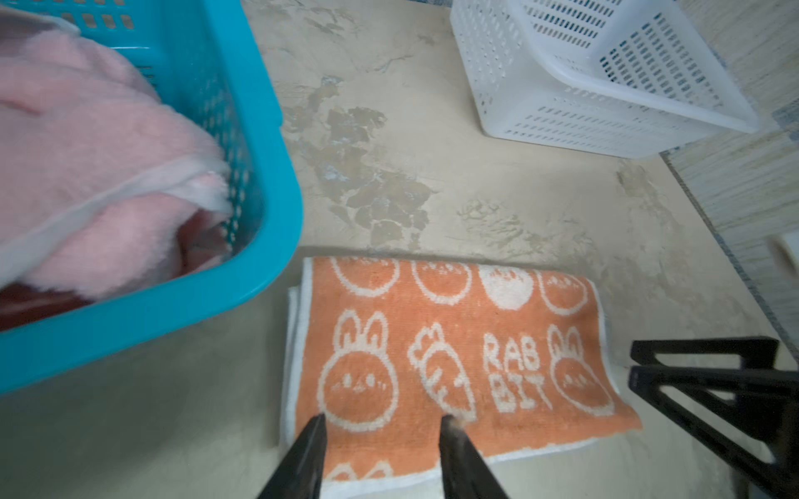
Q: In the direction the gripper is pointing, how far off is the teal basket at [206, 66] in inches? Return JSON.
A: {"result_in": 3.9}
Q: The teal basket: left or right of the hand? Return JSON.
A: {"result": "left"}
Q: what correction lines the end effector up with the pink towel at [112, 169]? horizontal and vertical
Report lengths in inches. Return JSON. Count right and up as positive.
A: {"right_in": -2.9, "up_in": 2.7}
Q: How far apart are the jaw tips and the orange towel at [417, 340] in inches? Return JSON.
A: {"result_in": 4.3}
